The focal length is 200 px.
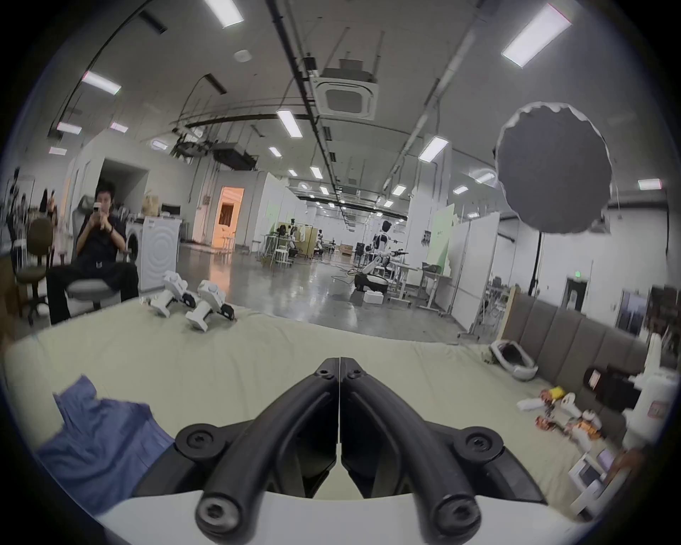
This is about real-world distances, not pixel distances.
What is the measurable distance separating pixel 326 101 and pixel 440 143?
2401mm

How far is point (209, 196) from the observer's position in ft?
19.971

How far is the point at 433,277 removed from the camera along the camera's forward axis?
12.856ft

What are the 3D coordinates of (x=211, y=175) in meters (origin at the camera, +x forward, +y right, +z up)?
(5.792, -4.695, 3.588)

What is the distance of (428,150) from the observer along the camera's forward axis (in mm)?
3692

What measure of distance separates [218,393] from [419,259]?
5.848 meters

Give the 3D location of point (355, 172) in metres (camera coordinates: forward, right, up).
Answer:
(7.396, 0.611, 4.021)

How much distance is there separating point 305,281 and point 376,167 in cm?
560.3

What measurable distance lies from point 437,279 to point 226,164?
7.434 meters

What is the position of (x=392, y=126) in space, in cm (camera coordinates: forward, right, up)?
(494.8, 159.9, 447.1)

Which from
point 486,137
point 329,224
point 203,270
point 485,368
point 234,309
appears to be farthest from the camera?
point 329,224

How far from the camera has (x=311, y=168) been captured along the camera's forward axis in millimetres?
6873

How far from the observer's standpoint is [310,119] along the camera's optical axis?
3634mm

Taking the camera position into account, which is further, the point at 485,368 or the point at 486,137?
the point at 486,137

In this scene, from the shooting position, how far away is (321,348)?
0.731m

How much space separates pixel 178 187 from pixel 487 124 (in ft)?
31.079

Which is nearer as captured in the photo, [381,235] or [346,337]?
[346,337]

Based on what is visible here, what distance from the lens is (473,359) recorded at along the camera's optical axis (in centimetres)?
76.7

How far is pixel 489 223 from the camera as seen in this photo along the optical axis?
7.629 ft

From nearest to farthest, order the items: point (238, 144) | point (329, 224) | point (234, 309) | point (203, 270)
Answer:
1. point (234, 309)
2. point (203, 270)
3. point (238, 144)
4. point (329, 224)

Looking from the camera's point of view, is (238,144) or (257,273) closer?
(257,273)

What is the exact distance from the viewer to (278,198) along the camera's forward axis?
23.196 ft

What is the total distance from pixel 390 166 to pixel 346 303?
6078mm
